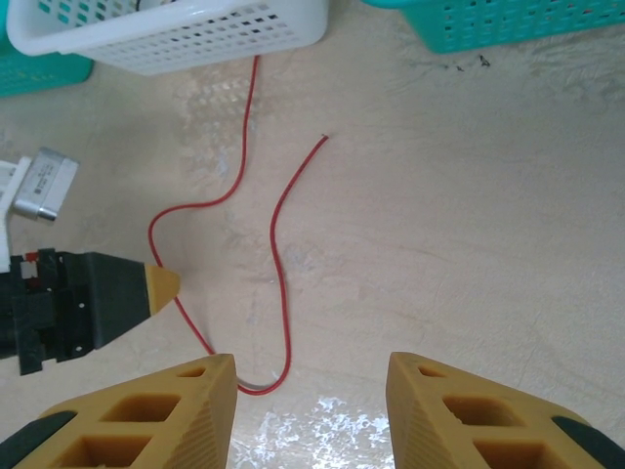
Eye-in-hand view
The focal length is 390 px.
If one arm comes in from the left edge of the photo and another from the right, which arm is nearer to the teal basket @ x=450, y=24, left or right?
right
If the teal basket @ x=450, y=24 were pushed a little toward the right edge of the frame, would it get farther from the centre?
yes
